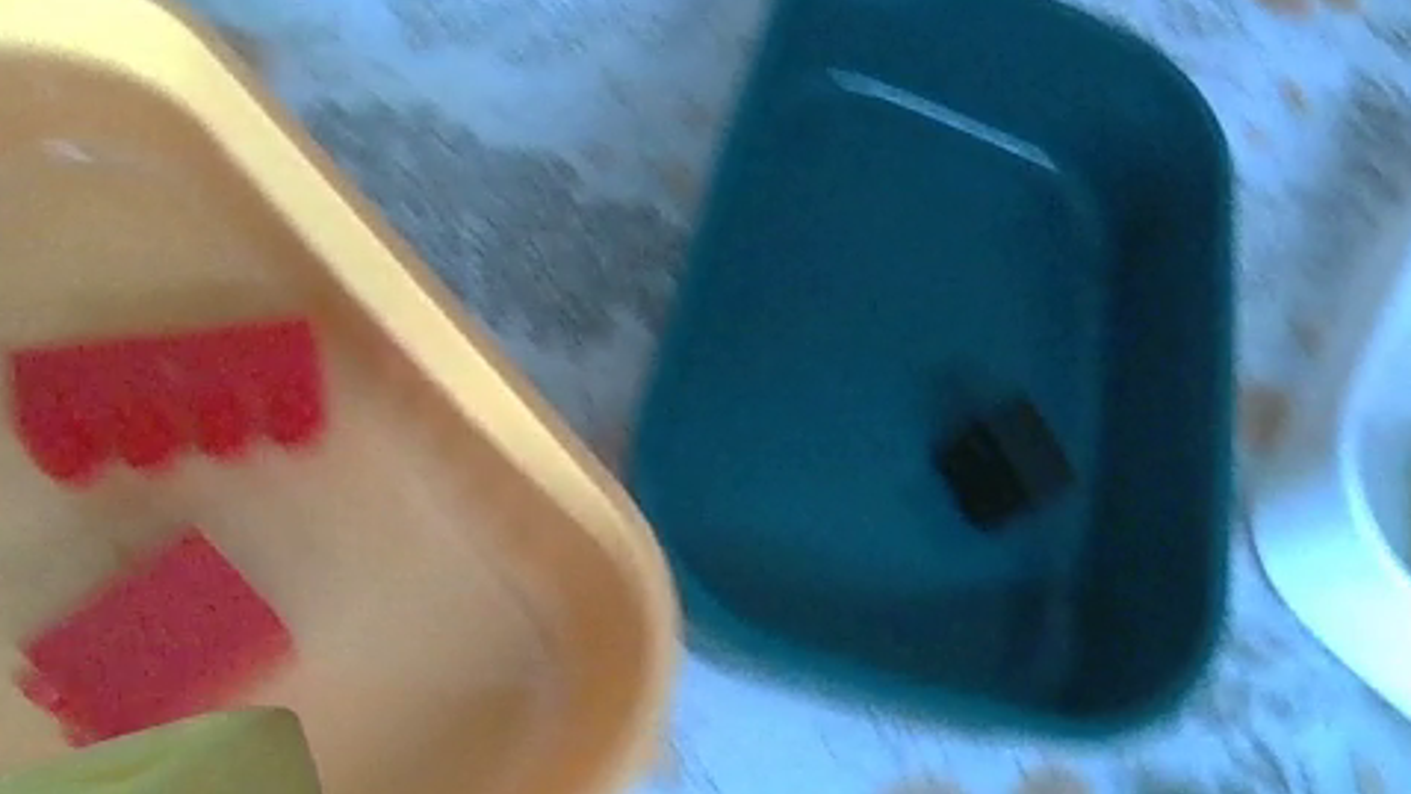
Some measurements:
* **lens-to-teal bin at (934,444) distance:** 37 cm.
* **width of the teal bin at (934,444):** 16 cm.
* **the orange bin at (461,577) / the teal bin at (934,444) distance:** 15 cm.
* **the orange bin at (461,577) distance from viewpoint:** 30 cm.
